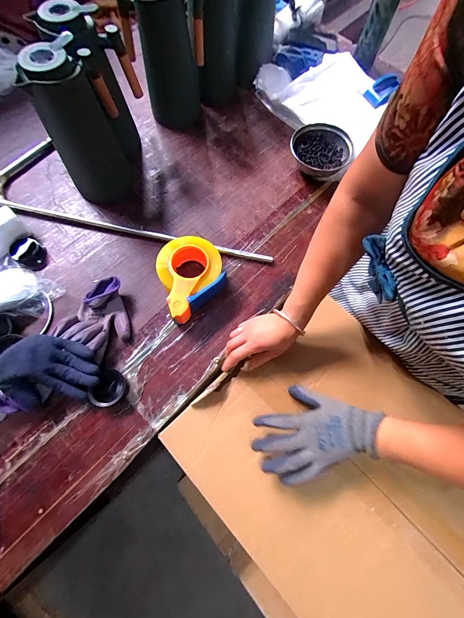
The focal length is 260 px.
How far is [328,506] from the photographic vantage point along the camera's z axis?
0.423 meters

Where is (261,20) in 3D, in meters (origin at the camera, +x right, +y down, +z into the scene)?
(0.078, -0.754, 0.688)

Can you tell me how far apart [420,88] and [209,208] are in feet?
1.579

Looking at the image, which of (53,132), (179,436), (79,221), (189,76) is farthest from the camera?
(189,76)

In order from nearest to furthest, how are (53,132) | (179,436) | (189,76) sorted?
(179,436), (53,132), (189,76)

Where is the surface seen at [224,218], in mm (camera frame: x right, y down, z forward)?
(-19, -220, 638)

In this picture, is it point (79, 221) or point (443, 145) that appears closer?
point (443, 145)

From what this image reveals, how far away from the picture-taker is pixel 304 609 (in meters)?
0.389

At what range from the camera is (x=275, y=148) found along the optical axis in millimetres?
715

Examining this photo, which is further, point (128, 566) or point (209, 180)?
point (128, 566)

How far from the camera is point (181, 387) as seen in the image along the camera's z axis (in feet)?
1.643

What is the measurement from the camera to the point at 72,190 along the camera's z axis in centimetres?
66.4

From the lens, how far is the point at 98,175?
66.2 centimetres

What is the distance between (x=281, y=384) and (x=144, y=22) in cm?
77.3

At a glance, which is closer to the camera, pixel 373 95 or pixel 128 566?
pixel 373 95

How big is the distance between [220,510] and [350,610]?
227 millimetres

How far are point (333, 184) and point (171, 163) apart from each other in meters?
0.426

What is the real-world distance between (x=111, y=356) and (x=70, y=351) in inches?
2.92

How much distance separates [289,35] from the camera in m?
0.833

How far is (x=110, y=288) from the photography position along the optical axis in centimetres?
52.4

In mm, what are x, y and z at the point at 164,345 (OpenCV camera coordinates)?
(-137, 74, 531)

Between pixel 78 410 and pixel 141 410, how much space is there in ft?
0.381

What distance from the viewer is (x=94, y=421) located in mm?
479
